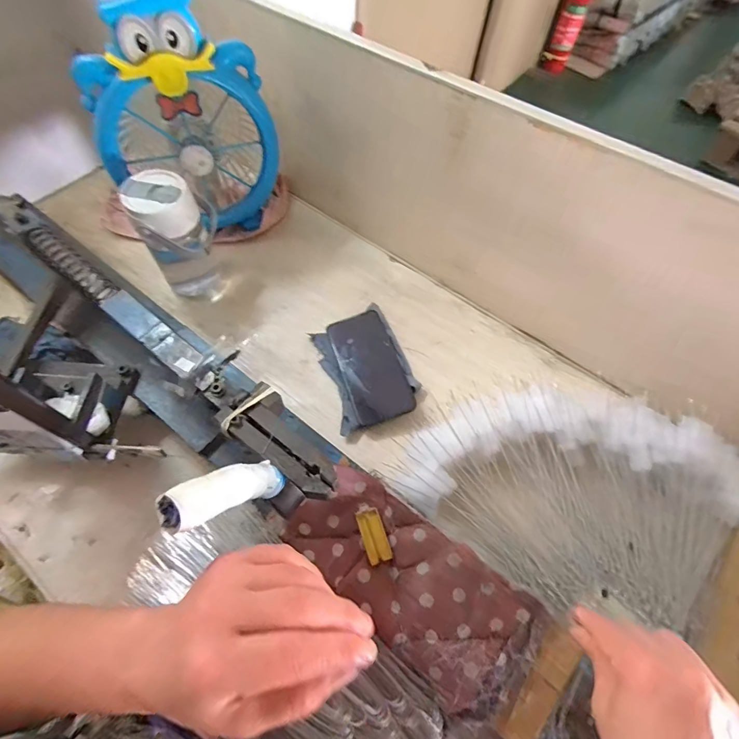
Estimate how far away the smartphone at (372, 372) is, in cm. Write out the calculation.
Edge pixels: (348, 318), (396, 417)
Actual size across the view ≈ 14.7 cm
Size in pixels = √((396 - 348)² + (417 - 318)²) = 110 px
Focal length ≈ 410 px
Distance from the camera = focal length × actual size / size in pixels = 410 × 14.7 / 110 = 54.8 cm
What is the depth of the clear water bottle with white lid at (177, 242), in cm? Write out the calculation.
Edge pixels: (141, 170), (220, 296)
Actual size across the view ≈ 20.1 cm
Size in pixels = √((220 - 141)² + (296 - 170)²) = 149 px
Distance from the camera = focal length × actual size / size in pixels = 410 × 20.1 / 149 = 55.3 cm
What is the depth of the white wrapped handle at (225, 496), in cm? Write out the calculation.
Edge pixels: (159, 519), (281, 472)
Actual size across the view ≈ 8.6 cm
Size in pixels = √((281 - 159)² + (519 - 472)²) = 131 px
Distance from the camera = focal length × actual size / size in pixels = 410 × 8.6 / 131 = 26.9 cm
